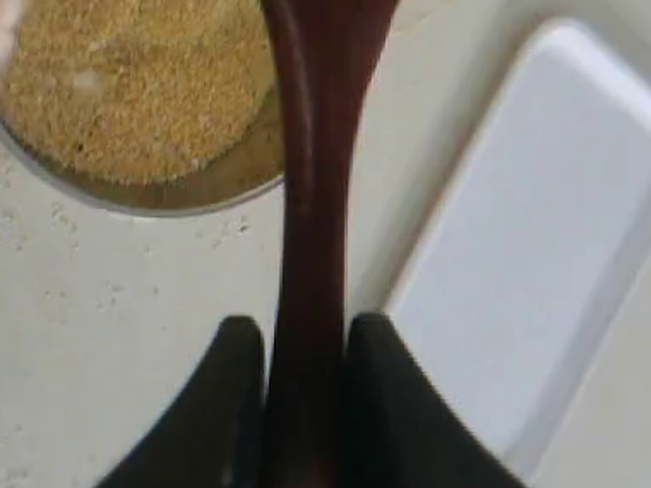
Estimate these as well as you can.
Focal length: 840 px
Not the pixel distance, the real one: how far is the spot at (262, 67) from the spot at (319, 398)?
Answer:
approximately 19.2 centimetres
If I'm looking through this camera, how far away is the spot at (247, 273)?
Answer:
approximately 36.4 centimetres
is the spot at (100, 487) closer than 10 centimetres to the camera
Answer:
yes
